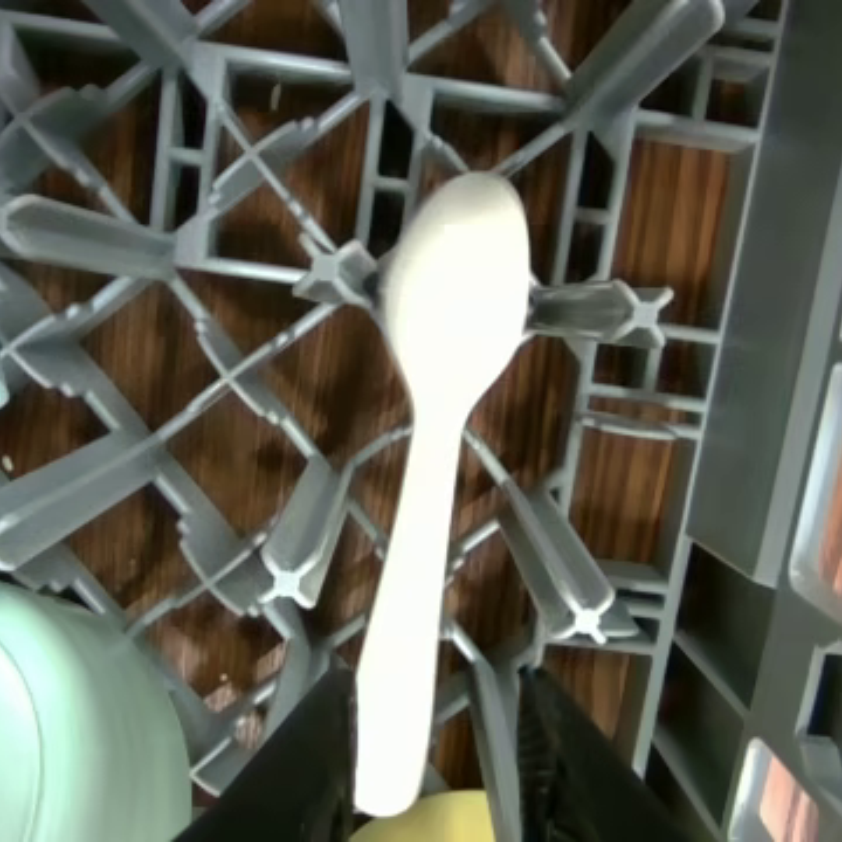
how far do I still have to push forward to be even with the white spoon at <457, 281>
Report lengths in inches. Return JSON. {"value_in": 2.9}
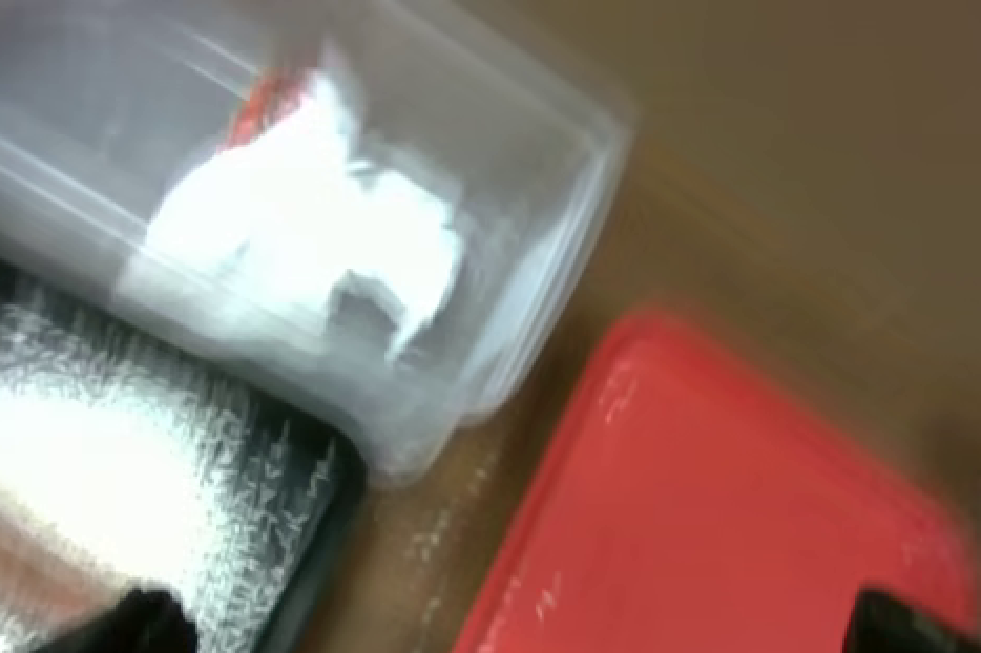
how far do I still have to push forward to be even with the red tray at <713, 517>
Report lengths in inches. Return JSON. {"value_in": 9.7}
